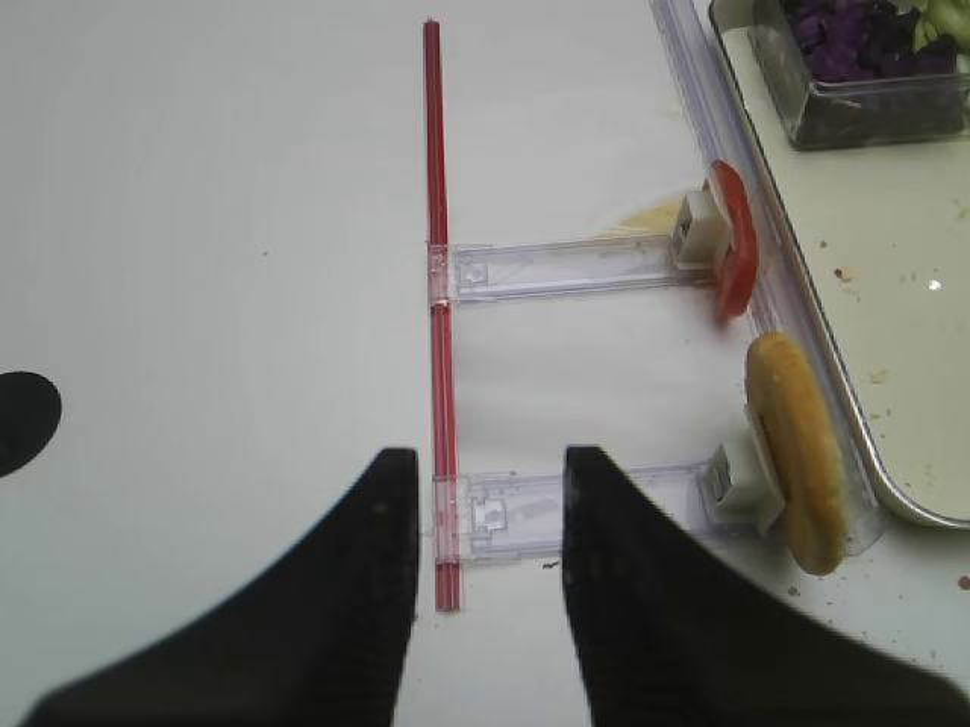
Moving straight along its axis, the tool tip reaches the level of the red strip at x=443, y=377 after 9.2 inches.
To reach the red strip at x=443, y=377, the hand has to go left.
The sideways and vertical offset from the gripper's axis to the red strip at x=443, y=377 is 0.8 inches left and 3.5 inches down.
